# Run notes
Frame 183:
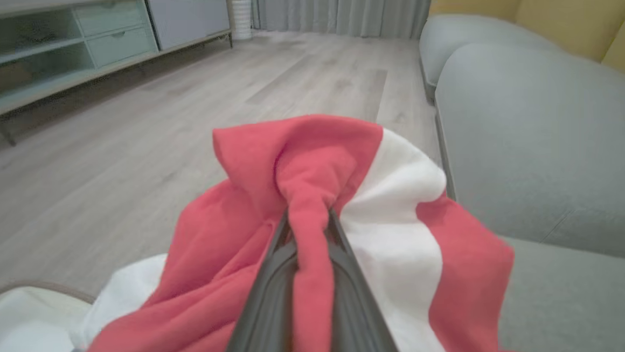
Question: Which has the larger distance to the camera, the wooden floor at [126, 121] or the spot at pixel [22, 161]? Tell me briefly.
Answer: It's the wooden floor at [126, 121].

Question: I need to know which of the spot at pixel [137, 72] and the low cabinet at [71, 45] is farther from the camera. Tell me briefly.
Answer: Farther: the spot at pixel [137, 72]

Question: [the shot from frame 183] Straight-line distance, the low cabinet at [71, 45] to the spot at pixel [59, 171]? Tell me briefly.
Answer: The distance is about 2.7 ft.

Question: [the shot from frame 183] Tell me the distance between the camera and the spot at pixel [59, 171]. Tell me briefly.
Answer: Somewhere near 3.1 ft.

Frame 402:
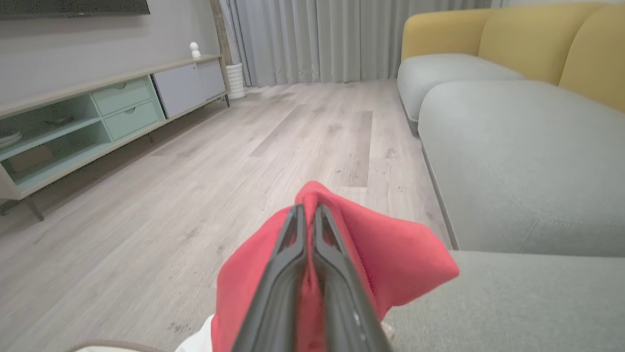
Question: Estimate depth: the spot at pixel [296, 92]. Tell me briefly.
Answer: Its depth is about 10.3 ft.

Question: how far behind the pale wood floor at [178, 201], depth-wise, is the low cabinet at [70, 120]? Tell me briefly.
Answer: Looks like 0.7 ft.

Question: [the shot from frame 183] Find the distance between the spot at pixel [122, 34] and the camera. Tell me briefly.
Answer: The camera is 4.9 ft from the spot at pixel [122, 34].

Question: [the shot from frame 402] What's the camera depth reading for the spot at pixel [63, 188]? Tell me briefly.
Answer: Around 4.7 ft.

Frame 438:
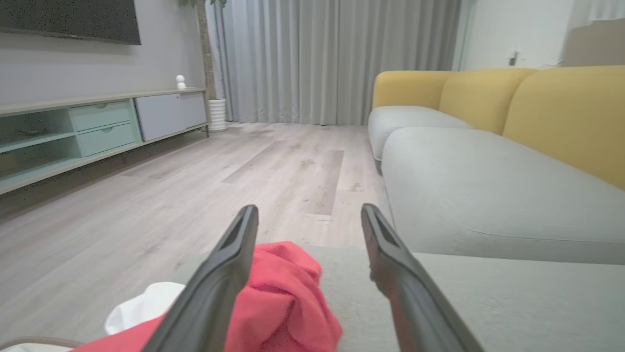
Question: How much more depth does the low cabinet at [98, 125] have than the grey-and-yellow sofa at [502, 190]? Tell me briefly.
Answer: 3.2 ft farther.

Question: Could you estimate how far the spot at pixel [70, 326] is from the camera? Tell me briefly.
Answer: The spot at pixel [70, 326] sits about 2.1 ft away.

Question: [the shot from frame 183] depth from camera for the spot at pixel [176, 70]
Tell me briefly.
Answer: The depth is 6.4 ft.

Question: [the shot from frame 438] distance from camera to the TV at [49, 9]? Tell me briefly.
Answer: The TV at [49, 9] sits about 4.8 ft away.

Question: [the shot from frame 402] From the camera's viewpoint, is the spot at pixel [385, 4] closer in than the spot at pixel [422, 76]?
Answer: No

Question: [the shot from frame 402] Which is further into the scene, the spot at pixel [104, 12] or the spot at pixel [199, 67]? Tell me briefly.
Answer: It's the spot at pixel [199, 67].

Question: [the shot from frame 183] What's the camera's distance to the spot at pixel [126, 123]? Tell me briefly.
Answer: 4.1 ft or so.

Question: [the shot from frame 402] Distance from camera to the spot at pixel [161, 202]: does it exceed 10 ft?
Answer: No

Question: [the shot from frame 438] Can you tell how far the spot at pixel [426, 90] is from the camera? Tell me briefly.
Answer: Depth: 8.3 ft.

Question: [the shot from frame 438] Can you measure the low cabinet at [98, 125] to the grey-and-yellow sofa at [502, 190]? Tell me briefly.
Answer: Best guess: 6.7 ft.

